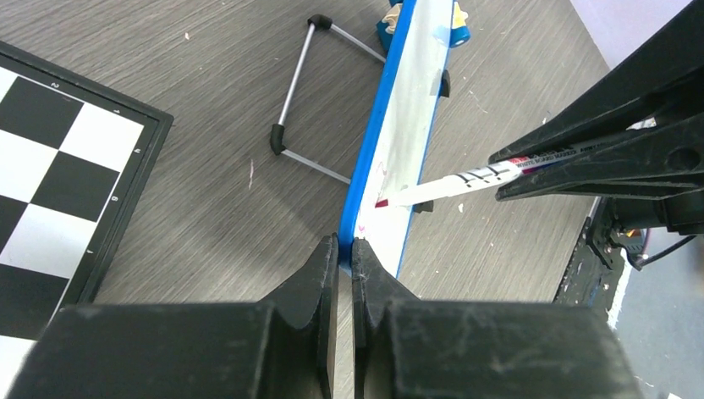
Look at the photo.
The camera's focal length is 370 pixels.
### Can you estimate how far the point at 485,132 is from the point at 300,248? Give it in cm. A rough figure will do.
29 centimeters

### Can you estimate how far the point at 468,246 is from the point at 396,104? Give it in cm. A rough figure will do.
29 centimeters

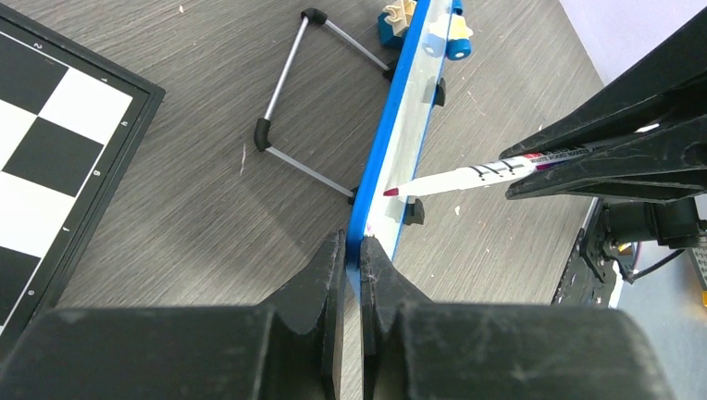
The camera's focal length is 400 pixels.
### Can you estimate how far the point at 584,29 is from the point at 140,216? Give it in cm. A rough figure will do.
80 centimeters

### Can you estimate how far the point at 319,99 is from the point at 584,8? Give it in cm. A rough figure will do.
62 centimeters

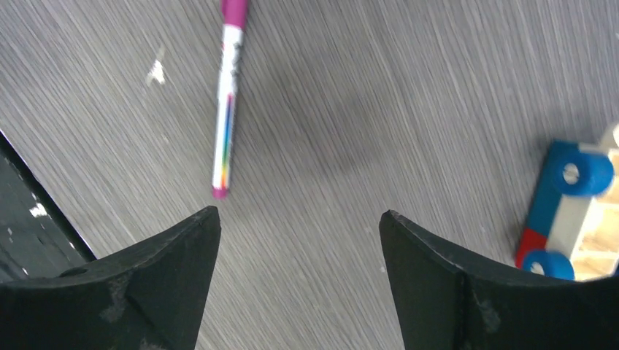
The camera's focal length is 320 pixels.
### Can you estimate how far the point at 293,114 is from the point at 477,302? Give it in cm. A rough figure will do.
15 centimeters

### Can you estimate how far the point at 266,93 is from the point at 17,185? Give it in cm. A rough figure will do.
16 centimeters

